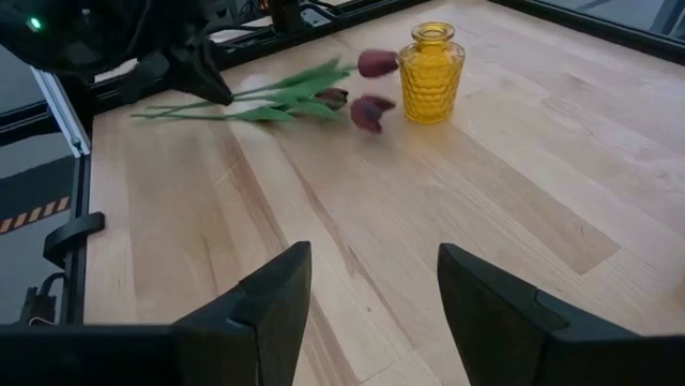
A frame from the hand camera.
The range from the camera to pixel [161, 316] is 0.29 m.
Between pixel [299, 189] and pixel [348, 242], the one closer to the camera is pixel [348, 242].
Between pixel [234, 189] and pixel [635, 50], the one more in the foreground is pixel [234, 189].
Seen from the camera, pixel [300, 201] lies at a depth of 0.36 m.
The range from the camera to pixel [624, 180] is 0.32 m.
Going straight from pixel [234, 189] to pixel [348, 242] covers 0.15 m.
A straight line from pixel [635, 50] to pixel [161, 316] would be 0.66 m long.
